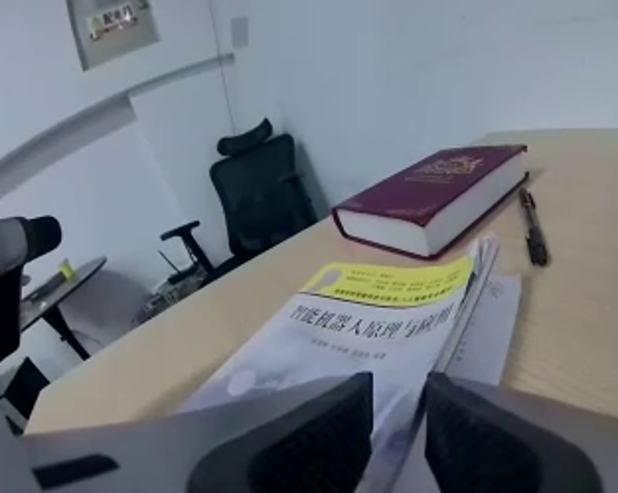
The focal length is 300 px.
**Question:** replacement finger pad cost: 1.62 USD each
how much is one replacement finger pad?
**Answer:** 1.62 USD

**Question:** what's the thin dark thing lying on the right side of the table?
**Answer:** a pen

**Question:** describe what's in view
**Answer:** A wrist camera view over a light wood table with a thick maroon hardcover, a white and yellow paperback with Chinese text, loose paper and a pen, with a black mesh office chair by the white wall behind and gripper fingers at the bottom.

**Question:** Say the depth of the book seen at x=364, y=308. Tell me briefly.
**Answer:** Around 21.7 cm.

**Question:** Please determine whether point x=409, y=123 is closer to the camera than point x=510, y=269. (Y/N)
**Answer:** N

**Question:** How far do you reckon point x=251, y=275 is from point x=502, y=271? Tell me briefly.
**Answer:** That's roughly 30.4 cm.

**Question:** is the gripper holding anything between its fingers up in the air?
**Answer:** No, nothing is being held up in the gripper.

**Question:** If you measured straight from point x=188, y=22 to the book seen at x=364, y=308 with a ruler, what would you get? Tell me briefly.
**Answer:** Somewhere around 200.4 cm.

